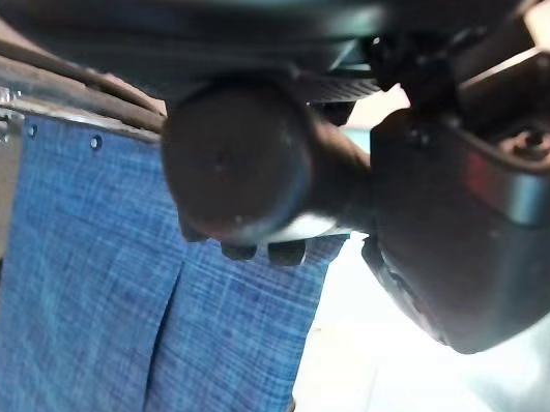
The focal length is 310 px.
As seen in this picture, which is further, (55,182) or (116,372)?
(55,182)

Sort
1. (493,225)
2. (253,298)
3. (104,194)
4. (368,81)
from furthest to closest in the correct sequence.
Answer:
(104,194) > (253,298) > (368,81) > (493,225)

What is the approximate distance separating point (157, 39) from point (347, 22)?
0.096 feet

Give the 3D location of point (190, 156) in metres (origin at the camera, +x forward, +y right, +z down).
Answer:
(0.061, -0.017, -0.010)

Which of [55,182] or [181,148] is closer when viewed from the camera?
[181,148]

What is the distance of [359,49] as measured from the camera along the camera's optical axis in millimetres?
62

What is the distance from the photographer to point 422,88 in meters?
0.059

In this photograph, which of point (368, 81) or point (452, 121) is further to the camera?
point (368, 81)

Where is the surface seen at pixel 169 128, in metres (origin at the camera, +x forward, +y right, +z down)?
(0.062, -0.021, -0.016)

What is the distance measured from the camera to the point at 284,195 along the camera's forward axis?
55 millimetres

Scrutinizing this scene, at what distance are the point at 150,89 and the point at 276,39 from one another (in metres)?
0.030

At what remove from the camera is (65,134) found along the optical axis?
29.5 cm

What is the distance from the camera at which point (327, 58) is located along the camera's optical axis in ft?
0.190

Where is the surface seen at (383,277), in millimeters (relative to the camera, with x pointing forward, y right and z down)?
(83, 29, 19)

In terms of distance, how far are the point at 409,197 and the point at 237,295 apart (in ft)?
0.495

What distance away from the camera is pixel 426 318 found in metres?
0.073

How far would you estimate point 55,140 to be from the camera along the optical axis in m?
0.302

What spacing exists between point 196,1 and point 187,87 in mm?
21

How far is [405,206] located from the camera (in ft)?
0.217

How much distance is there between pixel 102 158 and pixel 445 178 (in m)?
0.281

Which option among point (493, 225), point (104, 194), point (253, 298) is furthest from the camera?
point (104, 194)

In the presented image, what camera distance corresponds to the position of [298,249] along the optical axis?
112 millimetres
